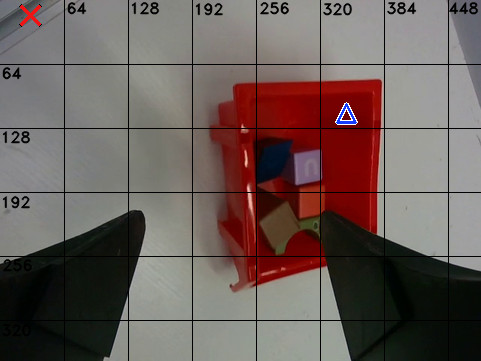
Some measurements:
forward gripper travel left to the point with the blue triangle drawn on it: 5.6 inches.
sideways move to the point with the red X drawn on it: 5.5 inches left.
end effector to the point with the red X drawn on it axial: 5.6 inches.
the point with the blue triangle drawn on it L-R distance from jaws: 3.9 inches right.
